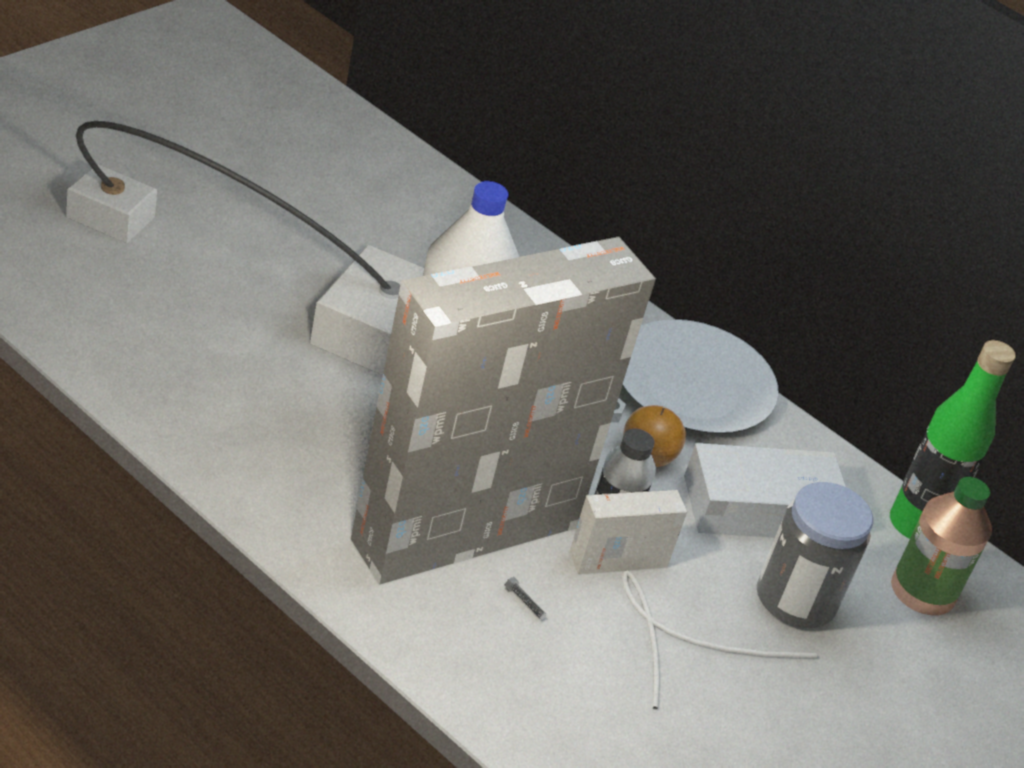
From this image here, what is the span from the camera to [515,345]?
1566 mm

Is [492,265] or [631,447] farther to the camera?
[631,447]

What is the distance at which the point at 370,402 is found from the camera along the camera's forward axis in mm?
1879

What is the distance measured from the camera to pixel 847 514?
1704 mm

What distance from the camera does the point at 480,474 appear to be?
5.455 feet

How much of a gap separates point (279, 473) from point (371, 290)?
24.0 cm

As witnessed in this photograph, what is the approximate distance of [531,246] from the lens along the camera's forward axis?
212.7 cm

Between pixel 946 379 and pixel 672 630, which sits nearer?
pixel 672 630

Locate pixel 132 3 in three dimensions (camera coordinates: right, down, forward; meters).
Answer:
(-0.702, -0.704, 3.470)

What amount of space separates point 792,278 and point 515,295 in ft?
2.837

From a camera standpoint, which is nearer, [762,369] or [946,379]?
[762,369]

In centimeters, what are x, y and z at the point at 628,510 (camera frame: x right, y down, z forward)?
(10.7, 11.6, 172.1)

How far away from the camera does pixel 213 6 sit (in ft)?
7.800

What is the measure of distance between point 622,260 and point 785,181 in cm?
72.7

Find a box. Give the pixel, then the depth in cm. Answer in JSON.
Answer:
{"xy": [496, 404], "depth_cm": 160.7}

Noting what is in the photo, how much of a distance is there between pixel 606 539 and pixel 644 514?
0.141 ft

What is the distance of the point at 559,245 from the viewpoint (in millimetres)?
2138

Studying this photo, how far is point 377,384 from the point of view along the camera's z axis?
1901 millimetres
